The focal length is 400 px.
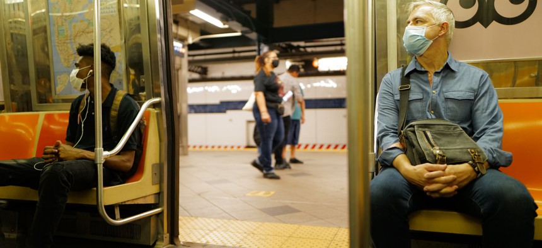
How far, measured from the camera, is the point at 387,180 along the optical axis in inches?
69.2

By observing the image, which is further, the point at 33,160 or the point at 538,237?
the point at 33,160

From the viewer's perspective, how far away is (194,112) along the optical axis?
14242 millimetres

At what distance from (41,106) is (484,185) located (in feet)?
10.8

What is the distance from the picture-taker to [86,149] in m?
2.56

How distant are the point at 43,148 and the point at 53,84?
25.3 inches

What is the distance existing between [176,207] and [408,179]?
1.61m

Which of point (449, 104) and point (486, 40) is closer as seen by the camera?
point (449, 104)

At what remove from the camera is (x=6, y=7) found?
3.40 metres

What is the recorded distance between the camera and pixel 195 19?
1192 centimetres

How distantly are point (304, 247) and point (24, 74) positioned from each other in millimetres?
2743

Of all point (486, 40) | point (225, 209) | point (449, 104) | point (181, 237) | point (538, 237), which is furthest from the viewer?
point (225, 209)

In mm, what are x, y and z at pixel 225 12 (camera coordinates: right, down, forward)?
(-1004, -2478, 8969)

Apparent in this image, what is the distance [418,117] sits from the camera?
2.02 meters

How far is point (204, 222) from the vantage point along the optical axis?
3254mm

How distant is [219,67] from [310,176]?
10999 mm

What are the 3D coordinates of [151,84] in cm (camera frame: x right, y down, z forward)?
(-81, -27, 273)

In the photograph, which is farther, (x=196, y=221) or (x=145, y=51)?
(x=196, y=221)

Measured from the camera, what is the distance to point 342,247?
251cm

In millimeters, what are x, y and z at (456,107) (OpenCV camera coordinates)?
(909, -82, 1973)

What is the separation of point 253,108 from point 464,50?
372 cm

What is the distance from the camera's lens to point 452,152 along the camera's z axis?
1.70m

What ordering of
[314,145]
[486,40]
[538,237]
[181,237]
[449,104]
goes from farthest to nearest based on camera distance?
1. [314,145]
2. [181,237]
3. [486,40]
4. [449,104]
5. [538,237]
